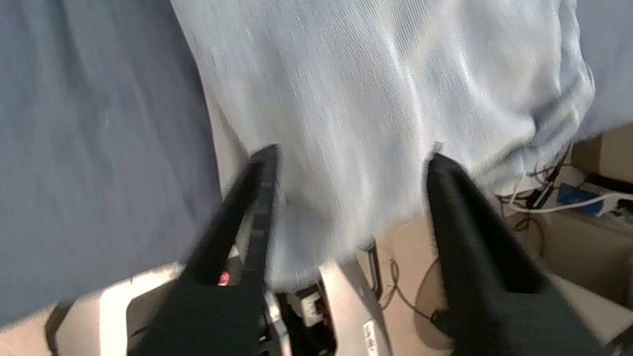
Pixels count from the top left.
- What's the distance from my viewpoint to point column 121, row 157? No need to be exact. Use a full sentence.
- The photo places point column 121, row 157 at a depth of 205 millimeters.
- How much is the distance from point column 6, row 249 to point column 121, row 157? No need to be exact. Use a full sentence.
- A straight line from point column 6, row 249 to point column 121, row 157 would be 72 millimeters long.
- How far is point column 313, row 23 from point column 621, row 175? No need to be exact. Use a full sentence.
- The 3D distance between point column 313, row 23 and point column 621, row 175 comes to 1254 millimeters.
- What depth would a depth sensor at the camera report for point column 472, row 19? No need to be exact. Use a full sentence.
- Seen from the camera, point column 472, row 19 lies at a depth of 233 millimeters.
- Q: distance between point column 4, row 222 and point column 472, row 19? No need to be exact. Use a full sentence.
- The Euclidean distance from point column 4, row 222 to point column 472, row 19 measures 258 millimeters.
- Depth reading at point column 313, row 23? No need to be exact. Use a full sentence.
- Point column 313, row 23 sits 187 millimeters from the camera.
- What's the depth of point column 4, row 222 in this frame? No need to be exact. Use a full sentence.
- The camera depth at point column 4, row 222 is 193 millimeters.
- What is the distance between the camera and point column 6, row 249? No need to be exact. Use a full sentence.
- Point column 6, row 249 appears at a camera distance of 205 millimeters.
